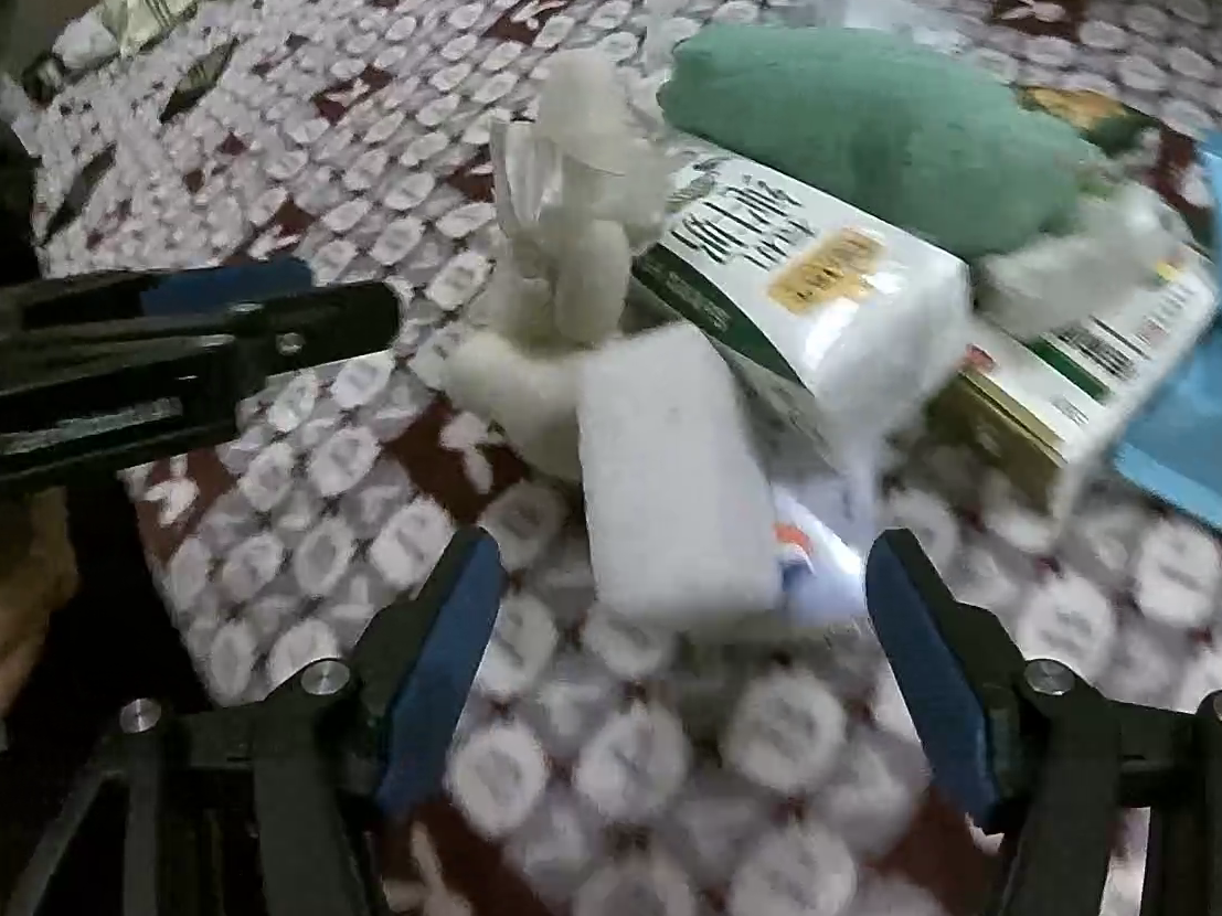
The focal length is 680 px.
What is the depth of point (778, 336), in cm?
14.2
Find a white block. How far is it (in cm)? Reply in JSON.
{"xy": [679, 509], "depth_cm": 12.0}
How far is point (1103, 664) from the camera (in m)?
0.125
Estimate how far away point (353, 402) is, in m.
0.237
